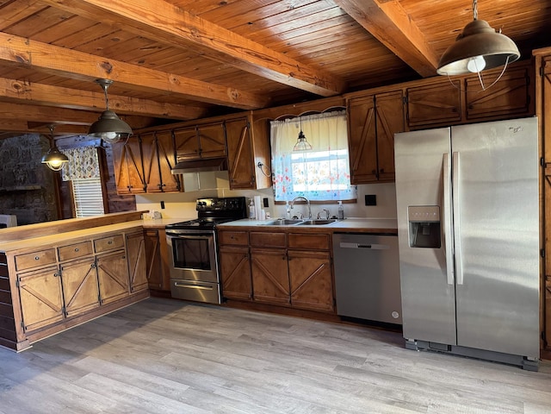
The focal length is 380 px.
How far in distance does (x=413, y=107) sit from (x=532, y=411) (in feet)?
8.02

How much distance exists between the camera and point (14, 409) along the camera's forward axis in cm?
266

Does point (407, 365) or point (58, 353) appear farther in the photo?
point (58, 353)

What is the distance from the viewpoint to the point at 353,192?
4.14 metres

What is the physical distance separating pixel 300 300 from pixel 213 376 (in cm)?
127

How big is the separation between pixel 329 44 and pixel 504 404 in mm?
2625

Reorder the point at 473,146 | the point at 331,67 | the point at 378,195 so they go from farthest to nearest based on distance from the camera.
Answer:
the point at 378,195 > the point at 331,67 > the point at 473,146

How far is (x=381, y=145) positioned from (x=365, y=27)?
1638 mm

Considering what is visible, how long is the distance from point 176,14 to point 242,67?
738 mm

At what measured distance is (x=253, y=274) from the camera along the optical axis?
13.8ft

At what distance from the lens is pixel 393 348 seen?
10.6 ft

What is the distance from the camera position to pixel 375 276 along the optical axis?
3471mm

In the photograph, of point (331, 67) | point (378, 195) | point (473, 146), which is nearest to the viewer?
point (473, 146)

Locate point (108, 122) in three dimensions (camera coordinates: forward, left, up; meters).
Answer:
(2.90, 1.27, 0.63)

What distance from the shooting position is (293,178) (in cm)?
450

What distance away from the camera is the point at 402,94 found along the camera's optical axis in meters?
3.50

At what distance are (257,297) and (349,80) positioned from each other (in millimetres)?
2475

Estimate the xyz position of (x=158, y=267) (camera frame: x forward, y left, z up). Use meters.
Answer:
(4.87, 1.48, -0.77)

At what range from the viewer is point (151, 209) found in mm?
5691

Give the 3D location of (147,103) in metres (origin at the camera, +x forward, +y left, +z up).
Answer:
(4.21, 1.40, 1.14)

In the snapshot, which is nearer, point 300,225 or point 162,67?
point 162,67

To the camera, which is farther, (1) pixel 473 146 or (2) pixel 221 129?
(2) pixel 221 129

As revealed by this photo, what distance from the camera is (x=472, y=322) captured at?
2.88 m
